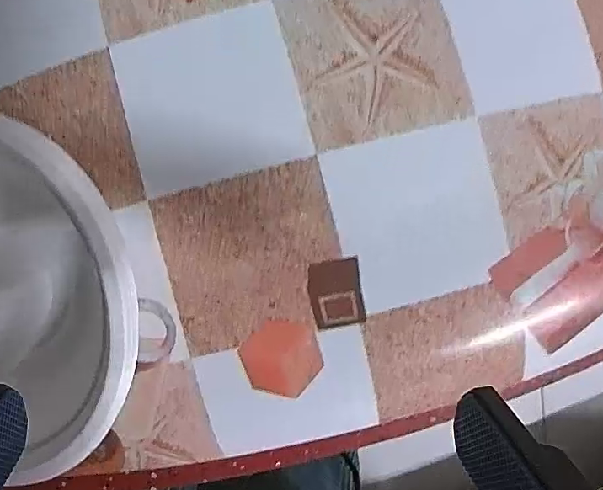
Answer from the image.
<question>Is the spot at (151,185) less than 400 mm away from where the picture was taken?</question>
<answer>Yes</answer>
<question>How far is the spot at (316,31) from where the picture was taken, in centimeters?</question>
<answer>That's 17.2 cm.</answer>
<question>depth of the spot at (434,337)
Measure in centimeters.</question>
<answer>That's 18.8 cm.</answer>
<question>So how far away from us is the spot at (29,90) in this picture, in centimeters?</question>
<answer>Around 16.8 cm.</answer>
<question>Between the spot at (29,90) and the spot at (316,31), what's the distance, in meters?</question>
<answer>Approximately 0.108 m.</answer>
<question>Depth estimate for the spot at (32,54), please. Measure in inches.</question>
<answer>It's roughly 6.5 in from the lens.</answer>
